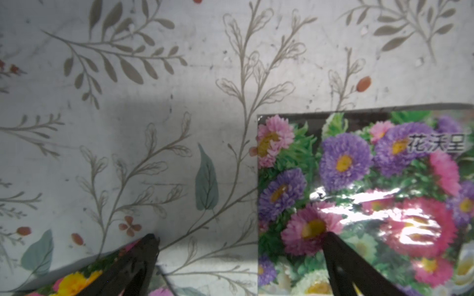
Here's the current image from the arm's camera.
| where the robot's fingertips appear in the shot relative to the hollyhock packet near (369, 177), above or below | below |
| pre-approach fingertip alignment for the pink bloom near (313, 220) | 4.4 centimetres to the right / 1.1 centimetres up |
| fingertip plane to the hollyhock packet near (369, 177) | 1.2 centimetres |
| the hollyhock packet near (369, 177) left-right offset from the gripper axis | 7.2 centimetres to the right |
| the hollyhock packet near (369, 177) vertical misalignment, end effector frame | 3.4 centimetres up |
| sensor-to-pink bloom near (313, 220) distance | 9.5 centimetres |
